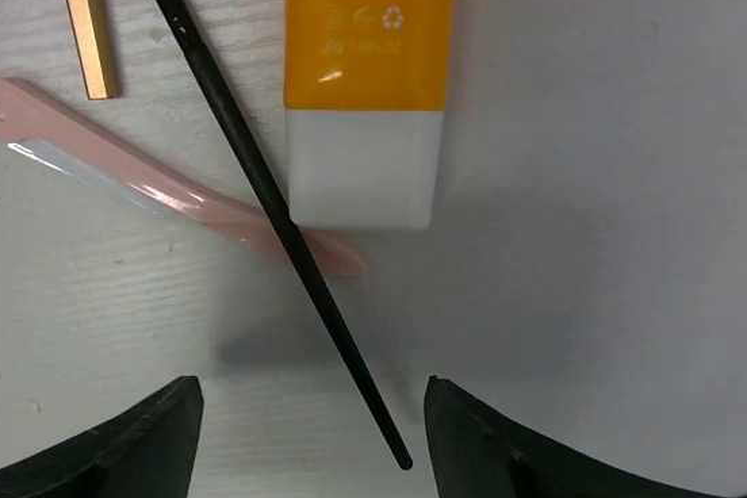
**Question:** Width of the white cap please.
**Answer:** 1.3in

**Question:** Depth reading at the thin black pencil seen at (205, 69)?
**Answer:** 4.8in

**Question:** what depth is the white cap at
**Answer:** 4.6in

